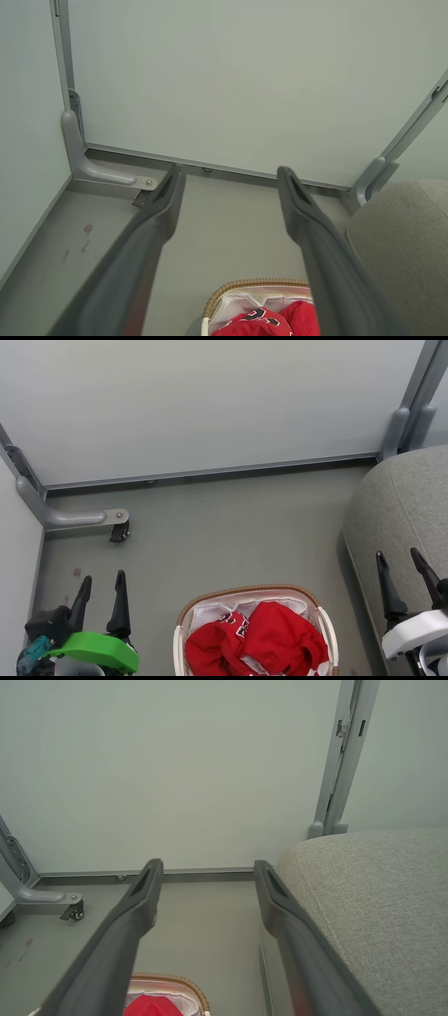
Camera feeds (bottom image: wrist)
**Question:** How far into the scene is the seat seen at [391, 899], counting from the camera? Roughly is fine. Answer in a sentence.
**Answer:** The seat seen at [391, 899] sits about 28 cm away.

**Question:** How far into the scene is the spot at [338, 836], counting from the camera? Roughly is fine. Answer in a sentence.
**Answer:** The spot at [338, 836] sits about 43 cm away.

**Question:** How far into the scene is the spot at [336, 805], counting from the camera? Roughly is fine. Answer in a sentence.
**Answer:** The spot at [336, 805] sits about 68 cm away.

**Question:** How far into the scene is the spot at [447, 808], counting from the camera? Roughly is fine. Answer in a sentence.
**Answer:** The spot at [447, 808] sits about 69 cm away.

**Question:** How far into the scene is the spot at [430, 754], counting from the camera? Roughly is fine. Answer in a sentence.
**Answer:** The spot at [430, 754] sits about 60 cm away.

